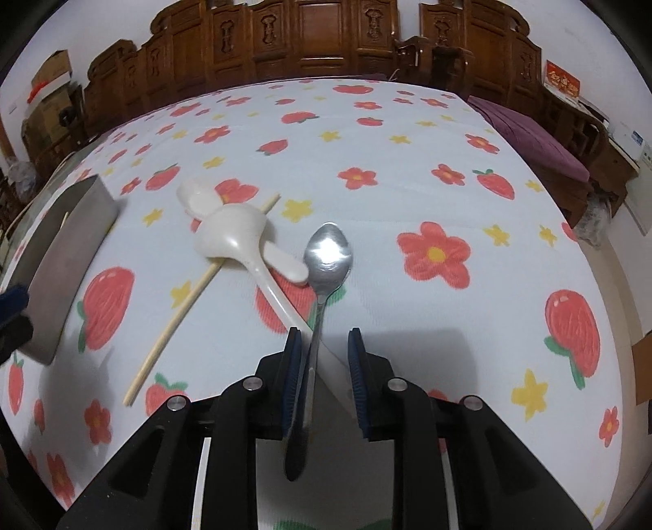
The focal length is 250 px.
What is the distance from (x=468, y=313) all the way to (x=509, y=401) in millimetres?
62

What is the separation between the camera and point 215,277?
158 mm

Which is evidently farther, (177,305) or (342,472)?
(177,305)

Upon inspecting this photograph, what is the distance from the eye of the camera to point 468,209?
0.187m

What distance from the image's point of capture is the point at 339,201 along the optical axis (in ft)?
0.633

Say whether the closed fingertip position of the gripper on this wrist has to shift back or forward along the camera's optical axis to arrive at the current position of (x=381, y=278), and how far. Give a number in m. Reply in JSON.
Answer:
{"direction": "forward", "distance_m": 0.023}

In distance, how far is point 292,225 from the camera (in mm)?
181

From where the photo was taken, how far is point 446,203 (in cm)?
19.1

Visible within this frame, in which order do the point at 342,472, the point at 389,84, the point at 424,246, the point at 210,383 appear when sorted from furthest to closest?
1. the point at 389,84
2. the point at 424,246
3. the point at 210,383
4. the point at 342,472

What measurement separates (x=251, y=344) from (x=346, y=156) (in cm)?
19.8

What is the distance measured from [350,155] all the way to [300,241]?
12.4 cm

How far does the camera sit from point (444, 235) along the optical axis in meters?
0.170

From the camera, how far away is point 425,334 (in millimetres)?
131

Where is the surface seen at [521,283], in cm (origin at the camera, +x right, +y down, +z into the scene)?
(14.6, 0.6, 14.4)

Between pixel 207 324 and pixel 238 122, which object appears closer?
pixel 207 324

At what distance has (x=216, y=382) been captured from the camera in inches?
4.71

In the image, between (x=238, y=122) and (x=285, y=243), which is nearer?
(x=285, y=243)

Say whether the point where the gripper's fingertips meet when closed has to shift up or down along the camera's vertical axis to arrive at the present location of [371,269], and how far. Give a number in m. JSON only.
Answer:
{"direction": "up", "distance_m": 0.040}

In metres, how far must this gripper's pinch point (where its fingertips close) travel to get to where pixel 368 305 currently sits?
0.034

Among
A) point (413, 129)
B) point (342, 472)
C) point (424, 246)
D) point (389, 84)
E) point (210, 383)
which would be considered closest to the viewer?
point (342, 472)

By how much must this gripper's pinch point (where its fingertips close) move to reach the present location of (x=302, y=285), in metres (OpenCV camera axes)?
(-0.015, -0.030, 0.021)

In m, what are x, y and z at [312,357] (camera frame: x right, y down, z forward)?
(-0.006, 0.040, 0.118)

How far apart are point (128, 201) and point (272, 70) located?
1096mm

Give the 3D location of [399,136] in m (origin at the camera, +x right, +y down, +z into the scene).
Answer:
(0.090, -0.167, 0.261)

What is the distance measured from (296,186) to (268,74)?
1142 mm

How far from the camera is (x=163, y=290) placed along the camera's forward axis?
6.06 inches

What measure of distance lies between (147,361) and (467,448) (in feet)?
0.561
